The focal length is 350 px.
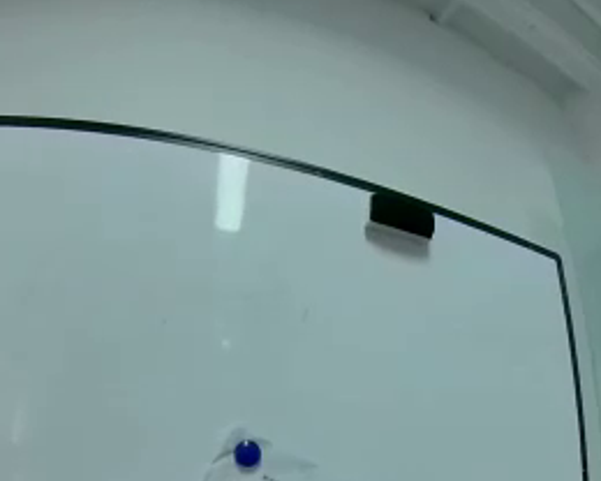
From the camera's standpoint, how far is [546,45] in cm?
172.3

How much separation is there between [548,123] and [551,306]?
5.509 ft

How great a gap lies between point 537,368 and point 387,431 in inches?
13.04

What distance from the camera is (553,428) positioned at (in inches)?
17.21

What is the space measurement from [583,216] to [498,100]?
2.798 ft

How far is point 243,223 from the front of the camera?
1.622ft

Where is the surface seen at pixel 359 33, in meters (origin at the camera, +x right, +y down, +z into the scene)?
(0.201, -0.878, 1.457)

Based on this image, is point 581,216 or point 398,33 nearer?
point 581,216

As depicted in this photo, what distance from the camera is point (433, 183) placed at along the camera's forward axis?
1061mm

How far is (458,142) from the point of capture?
124.9 cm

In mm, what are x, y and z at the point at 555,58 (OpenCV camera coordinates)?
(1416, -1219, 1766)

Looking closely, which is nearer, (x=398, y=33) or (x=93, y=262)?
(x=93, y=262)

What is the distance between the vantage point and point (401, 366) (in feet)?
1.44

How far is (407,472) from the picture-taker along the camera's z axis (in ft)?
1.19

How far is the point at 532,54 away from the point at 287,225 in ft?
7.54

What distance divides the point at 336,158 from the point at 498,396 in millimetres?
744

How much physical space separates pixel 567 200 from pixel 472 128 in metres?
0.50

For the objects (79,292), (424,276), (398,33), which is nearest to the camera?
(79,292)

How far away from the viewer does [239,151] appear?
55.4 centimetres

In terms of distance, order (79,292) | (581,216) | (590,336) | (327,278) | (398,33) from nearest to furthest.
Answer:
1. (79,292)
2. (327,278)
3. (590,336)
4. (581,216)
5. (398,33)

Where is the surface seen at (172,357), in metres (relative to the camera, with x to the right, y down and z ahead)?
(-0.149, 0.123, 0.385)

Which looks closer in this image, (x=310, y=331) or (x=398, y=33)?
(x=310, y=331)

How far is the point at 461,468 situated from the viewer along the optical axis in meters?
0.38
